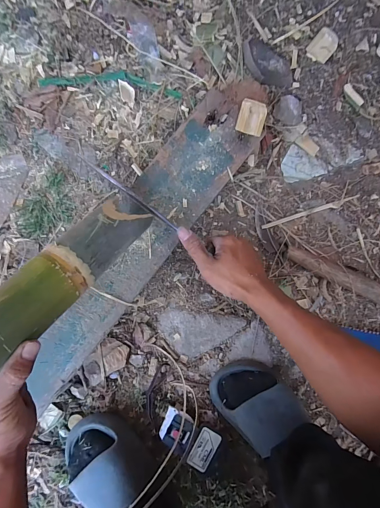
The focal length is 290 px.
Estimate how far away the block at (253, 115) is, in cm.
44.7
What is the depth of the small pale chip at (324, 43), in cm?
48.5
